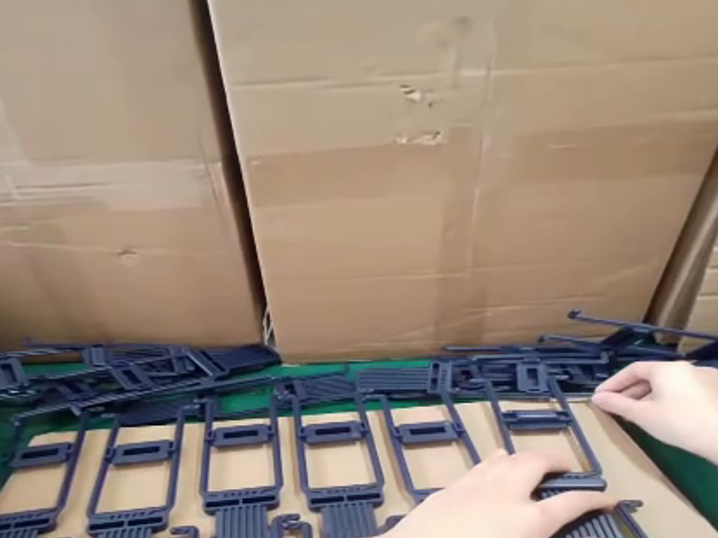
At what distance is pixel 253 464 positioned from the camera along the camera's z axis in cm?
35.0

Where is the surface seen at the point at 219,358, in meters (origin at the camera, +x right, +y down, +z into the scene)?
(-0.138, 0.114, 0.517)

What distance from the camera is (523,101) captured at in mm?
446

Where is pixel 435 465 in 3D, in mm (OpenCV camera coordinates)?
(54, 178, 349)

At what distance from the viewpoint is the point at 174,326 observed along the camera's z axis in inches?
21.58

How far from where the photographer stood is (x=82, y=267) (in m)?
0.509

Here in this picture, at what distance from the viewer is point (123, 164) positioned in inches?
18.46

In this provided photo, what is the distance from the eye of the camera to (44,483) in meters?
0.335

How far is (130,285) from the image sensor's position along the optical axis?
1.717ft

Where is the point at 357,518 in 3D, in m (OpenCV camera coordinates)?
(-0.001, 0.200, 0.295)

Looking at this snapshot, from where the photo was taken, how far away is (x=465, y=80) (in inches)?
17.15

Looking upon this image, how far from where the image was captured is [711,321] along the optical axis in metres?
0.507
